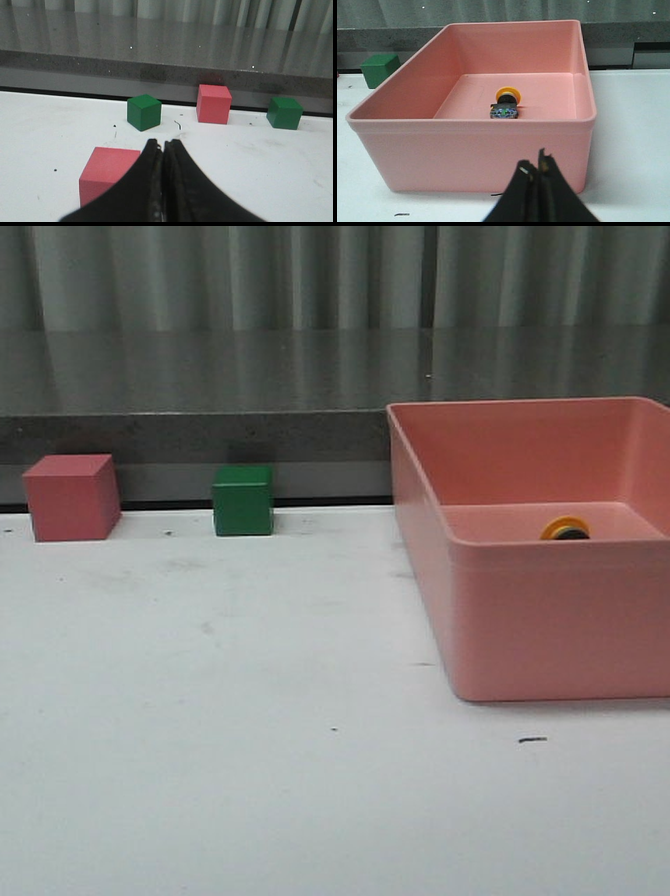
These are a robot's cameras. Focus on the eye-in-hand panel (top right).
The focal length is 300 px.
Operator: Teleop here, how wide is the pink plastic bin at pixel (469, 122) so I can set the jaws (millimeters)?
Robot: 239 millimeters
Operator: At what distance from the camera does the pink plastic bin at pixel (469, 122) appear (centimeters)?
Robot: 27.7 centimeters
